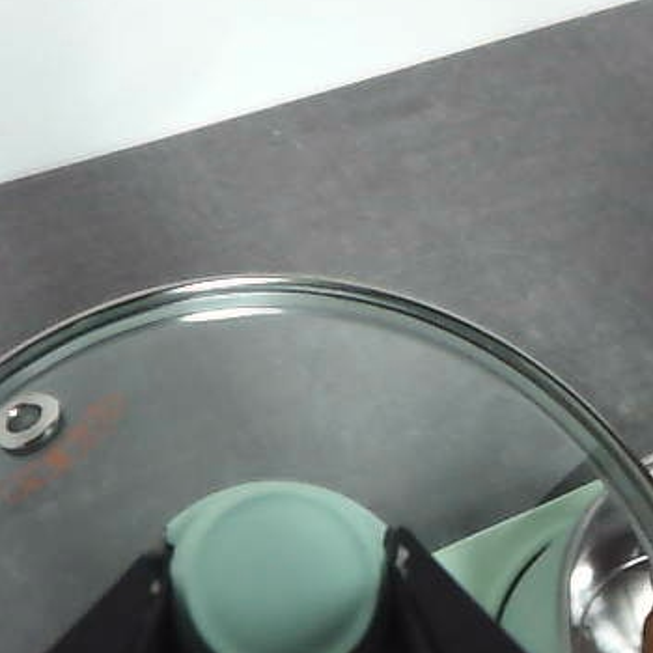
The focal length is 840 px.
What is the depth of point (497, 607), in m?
0.288
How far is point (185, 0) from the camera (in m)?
0.461
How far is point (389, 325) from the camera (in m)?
0.182
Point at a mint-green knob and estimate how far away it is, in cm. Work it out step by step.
Location: (277, 560)
Edge pixels: (176, 596), (379, 596)
Size in the image = 379 − 176 = 203 px
Physical size ≈ 2.5 cm
Depth = focal length × physical size / size in the image = 840 × 2.5 / 203 = 10.3 cm
